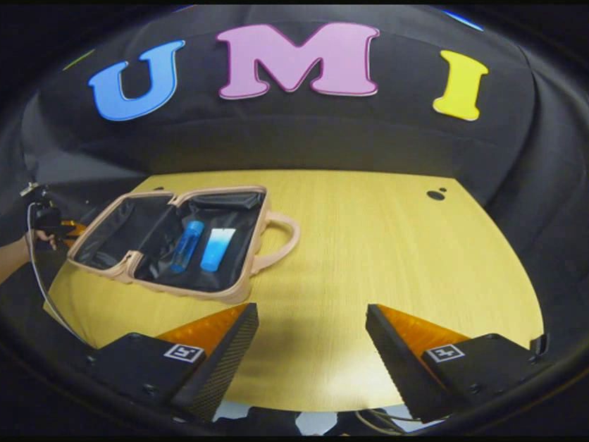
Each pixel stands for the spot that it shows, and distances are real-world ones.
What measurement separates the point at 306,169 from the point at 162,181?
52.5 centimetres

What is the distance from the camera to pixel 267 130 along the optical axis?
53.1 cm

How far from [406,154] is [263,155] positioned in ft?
1.430

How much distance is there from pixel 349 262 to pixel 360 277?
0.038 m

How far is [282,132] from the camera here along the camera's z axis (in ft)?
1.760

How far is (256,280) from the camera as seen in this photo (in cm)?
33.7

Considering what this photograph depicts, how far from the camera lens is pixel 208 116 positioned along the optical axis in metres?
0.482

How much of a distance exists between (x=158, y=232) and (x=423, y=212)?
624mm

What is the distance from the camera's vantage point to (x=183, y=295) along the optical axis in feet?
1.031

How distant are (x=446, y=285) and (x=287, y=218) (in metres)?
0.344

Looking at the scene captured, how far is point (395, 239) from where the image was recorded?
0.398 meters

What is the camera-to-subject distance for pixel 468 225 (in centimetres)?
42.3

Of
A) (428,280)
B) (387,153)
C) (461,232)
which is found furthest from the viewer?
(387,153)

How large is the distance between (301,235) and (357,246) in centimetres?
11.2

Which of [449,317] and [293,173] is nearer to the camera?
[449,317]

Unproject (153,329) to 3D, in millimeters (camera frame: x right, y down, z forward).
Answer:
(-253, 204, 253)

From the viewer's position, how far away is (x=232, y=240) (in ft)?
1.358

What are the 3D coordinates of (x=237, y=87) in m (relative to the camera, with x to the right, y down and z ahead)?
(-0.149, -0.384, 0.408)

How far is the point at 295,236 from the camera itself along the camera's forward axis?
0.374 metres

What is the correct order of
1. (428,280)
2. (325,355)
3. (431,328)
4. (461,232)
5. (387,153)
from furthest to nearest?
(387,153) → (461,232) → (428,280) → (325,355) → (431,328)

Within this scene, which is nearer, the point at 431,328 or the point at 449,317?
the point at 431,328

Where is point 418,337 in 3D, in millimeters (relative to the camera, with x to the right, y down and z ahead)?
(64, 67, 79)
